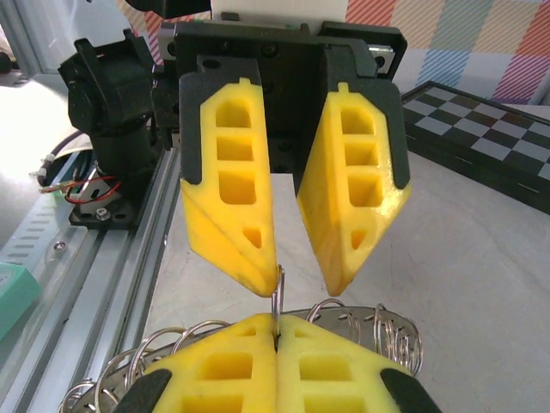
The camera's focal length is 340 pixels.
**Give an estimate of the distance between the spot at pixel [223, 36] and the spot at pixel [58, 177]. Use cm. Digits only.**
37.6

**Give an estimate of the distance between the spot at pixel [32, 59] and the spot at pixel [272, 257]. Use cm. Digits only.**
68.9

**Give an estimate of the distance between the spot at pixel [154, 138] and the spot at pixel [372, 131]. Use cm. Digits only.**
37.0

